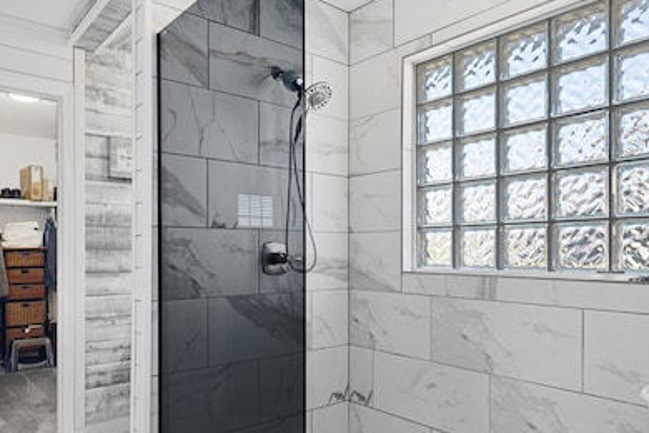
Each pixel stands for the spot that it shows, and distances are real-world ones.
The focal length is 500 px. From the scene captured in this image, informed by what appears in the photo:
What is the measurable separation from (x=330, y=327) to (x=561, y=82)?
159cm

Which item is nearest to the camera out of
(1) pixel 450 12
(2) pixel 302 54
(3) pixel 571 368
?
(2) pixel 302 54

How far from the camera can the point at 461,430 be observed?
2331 millimetres

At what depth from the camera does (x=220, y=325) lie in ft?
5.80

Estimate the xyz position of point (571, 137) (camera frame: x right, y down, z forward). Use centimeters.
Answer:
(98, -31, 221)

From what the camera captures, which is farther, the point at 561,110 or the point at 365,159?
the point at 365,159

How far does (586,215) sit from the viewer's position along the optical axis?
214cm

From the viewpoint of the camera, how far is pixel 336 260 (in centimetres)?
286

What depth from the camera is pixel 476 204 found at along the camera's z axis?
8.26 ft

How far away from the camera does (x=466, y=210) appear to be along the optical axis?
255 centimetres

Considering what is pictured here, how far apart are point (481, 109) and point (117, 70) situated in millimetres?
2295

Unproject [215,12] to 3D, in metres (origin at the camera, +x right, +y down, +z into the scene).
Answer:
(-0.41, -0.75, 1.86)

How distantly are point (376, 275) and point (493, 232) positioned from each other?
63 cm

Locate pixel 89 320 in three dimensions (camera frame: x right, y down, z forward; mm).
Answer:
(-1473, 649, 2883)

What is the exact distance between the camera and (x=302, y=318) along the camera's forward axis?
151cm

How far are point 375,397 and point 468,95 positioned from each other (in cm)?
162

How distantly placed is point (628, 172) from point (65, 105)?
9.54 feet

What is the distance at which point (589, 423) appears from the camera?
77.4 inches

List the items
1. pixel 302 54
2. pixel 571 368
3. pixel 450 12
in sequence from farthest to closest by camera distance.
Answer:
pixel 450 12 → pixel 571 368 → pixel 302 54

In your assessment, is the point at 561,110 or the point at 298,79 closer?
the point at 298,79

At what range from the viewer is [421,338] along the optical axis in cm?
253

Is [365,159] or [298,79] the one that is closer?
[298,79]

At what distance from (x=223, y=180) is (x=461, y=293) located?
127 cm
